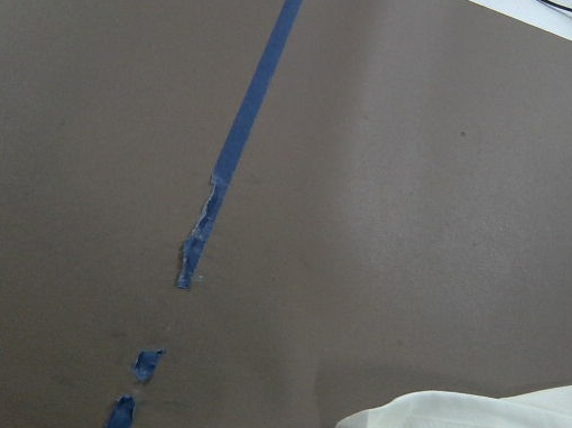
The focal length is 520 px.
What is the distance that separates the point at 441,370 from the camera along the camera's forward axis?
0.237 meters

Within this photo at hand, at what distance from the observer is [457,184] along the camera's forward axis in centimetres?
28.7

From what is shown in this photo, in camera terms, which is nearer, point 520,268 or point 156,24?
point 520,268

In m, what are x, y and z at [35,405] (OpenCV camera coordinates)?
(-0.096, 0.073, 0.203)

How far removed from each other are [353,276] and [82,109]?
15.7cm

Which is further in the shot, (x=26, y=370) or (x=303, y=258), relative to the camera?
(x=303, y=258)

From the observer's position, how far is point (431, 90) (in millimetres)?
315

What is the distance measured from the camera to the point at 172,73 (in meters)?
0.286

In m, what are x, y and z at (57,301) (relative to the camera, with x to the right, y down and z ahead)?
(-0.095, 0.037, 0.222)

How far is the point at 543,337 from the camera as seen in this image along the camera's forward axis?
0.253 m

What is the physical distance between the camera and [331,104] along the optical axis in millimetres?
296

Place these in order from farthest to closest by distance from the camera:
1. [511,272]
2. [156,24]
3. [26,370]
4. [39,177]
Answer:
[156,24] > [511,272] > [39,177] > [26,370]

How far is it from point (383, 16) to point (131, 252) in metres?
0.220

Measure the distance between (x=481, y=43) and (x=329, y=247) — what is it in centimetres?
19.1

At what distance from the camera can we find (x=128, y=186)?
0.824 ft

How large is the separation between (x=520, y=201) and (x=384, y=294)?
0.106 m

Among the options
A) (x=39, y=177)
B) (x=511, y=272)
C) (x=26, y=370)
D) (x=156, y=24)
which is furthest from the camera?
(x=156, y=24)

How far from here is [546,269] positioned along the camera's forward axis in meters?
0.272

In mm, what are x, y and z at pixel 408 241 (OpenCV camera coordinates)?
(63, 14, 265)

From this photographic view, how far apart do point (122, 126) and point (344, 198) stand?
117mm

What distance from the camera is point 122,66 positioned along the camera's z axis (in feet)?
0.926

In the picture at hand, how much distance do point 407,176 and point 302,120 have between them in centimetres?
6.6
